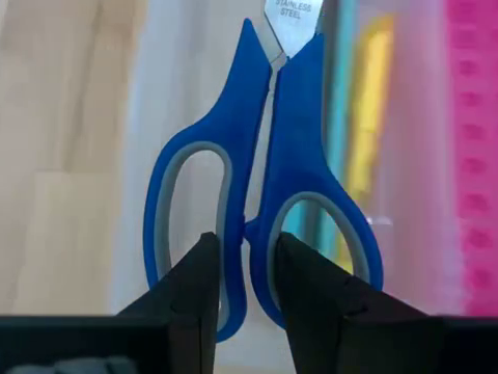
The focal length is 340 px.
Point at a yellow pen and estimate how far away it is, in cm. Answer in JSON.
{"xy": [372, 61], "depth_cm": 16.2}
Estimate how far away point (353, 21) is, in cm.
17.0
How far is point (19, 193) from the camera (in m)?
0.195
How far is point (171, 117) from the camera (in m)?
0.189
